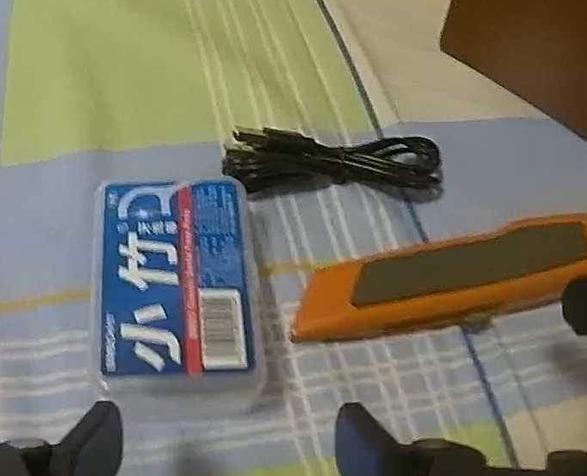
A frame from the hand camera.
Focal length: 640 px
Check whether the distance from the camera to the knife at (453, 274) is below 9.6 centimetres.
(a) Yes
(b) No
(b)
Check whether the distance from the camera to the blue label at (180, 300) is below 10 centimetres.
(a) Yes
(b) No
(b)
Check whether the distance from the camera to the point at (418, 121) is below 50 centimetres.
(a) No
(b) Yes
(b)
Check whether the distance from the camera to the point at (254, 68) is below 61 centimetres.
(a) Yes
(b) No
(a)
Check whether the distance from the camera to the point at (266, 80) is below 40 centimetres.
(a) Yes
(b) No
(a)
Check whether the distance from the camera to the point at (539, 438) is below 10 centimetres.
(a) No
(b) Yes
(a)
